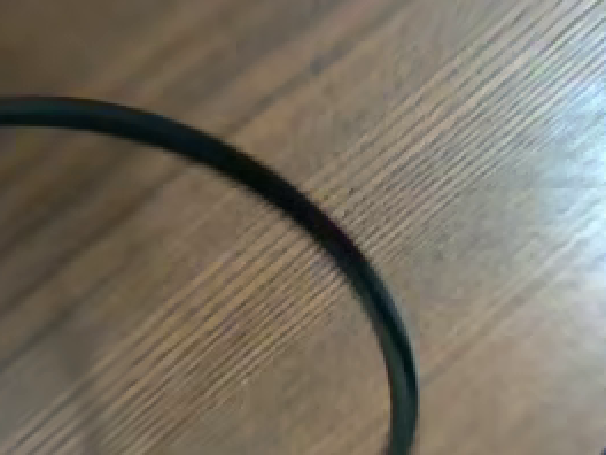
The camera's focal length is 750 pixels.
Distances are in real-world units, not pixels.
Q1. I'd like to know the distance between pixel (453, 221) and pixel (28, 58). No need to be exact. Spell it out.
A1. nine centimetres

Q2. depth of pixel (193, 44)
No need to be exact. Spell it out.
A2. fifteen centimetres

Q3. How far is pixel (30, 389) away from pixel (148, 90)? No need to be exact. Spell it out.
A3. seven centimetres

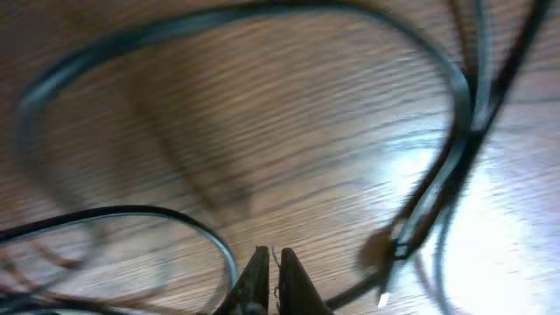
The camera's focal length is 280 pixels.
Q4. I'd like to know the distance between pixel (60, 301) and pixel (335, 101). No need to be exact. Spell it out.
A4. fifteen centimetres

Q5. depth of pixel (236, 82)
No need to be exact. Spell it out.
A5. ten centimetres

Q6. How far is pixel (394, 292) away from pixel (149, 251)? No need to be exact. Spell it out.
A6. eleven centimetres

